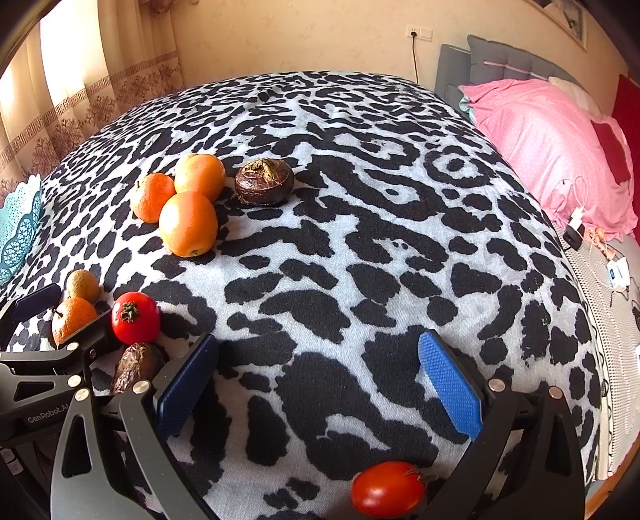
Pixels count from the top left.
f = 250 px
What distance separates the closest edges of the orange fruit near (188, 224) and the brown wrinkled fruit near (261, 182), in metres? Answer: Approx. 0.024 m
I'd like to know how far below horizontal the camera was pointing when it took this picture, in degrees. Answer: Approx. 56 degrees
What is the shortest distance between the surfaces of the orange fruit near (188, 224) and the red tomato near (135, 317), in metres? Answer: Approx. 0.032 m
